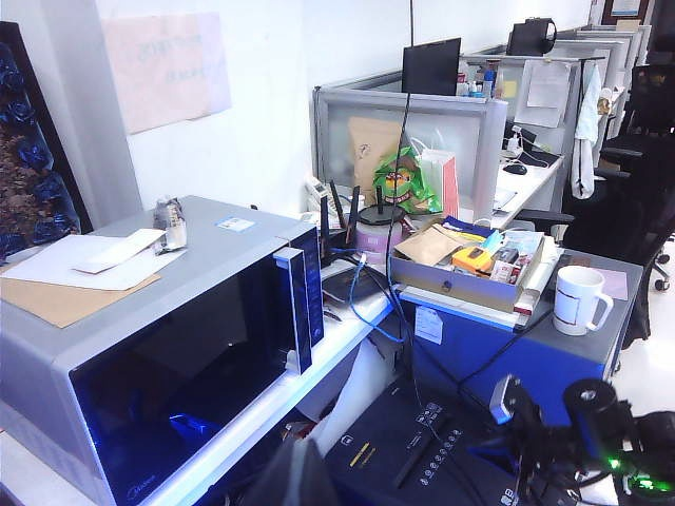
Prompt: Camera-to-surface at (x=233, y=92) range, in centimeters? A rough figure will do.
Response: Approximately 116 cm

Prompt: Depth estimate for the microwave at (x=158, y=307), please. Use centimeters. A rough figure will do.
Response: Approximately 60 cm

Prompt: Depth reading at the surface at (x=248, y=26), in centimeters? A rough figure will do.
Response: Approximately 116 cm

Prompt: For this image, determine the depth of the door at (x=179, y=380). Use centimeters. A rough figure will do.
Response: Approximately 65 cm

